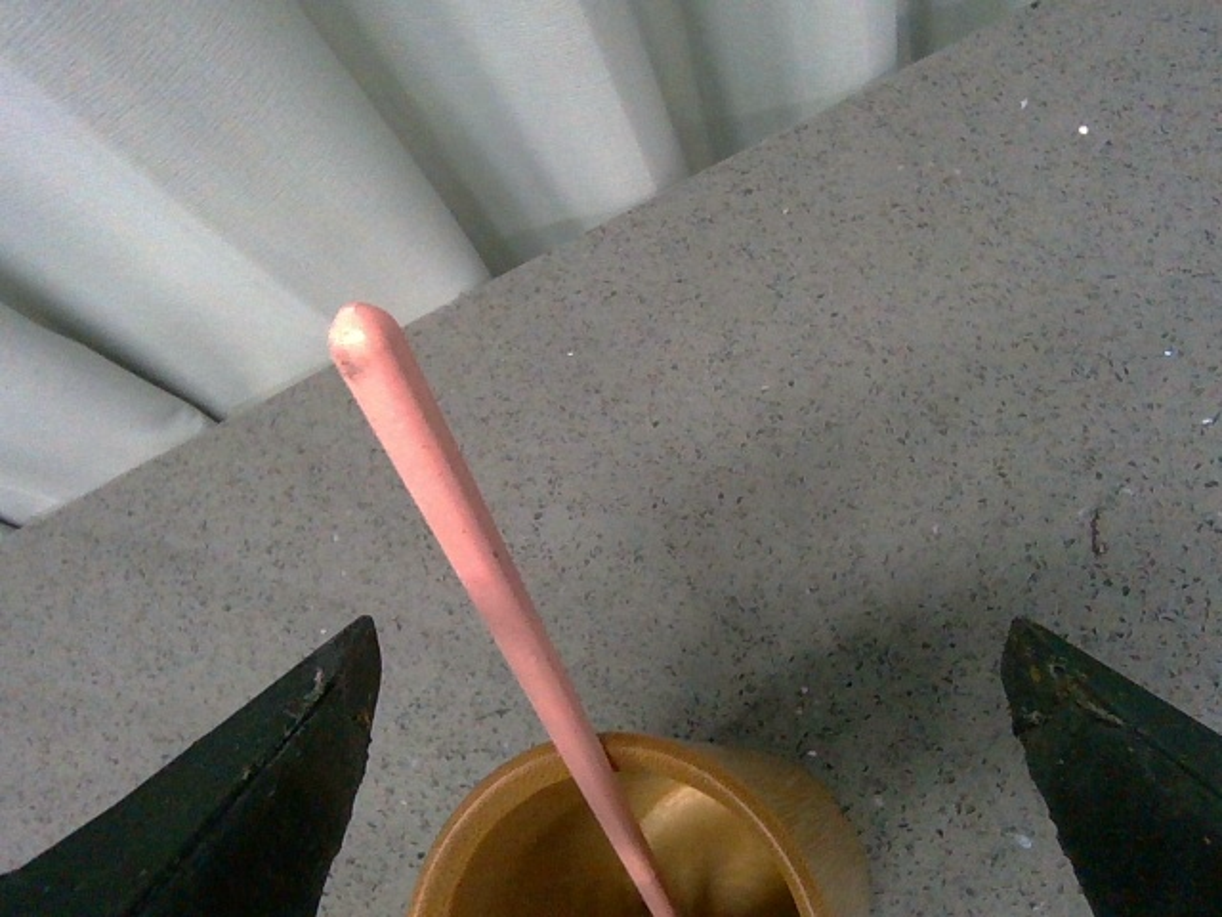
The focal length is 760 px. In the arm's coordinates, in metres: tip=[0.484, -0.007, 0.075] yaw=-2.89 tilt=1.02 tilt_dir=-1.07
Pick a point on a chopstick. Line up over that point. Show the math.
Chopstick: pixel (480, 554)
Going straight down, the gripper lands at: (827, 755)
Gap right in the picture ≈ -0.022 m
Gap up in the picture ≈ 0.010 m
Picture right, in the arm's axes = (cos(yaw), sin(yaw)) = (cos(-2.89), sin(-2.89)) = (-0.969, -0.249)
Picture up, in the arm's axes = (-sin(yaw), cos(yaw)) = (0.249, -0.969)
Move = gap right · picture right + gap up · picture up = -0.022 · (-0.969, -0.249) + 0.010 · (0.249, -0.969) = (0.024, -0.004) m
Target = tip + move = (0.484, -0.007) + (0.024, -0.004) = (0.508, -0.011) m
Distance to move = √(0.024² + (-0.004)²) = 0.024 m
Lined up before moving (within 0.02 m)? 0.024 ≥ 0.02, so no
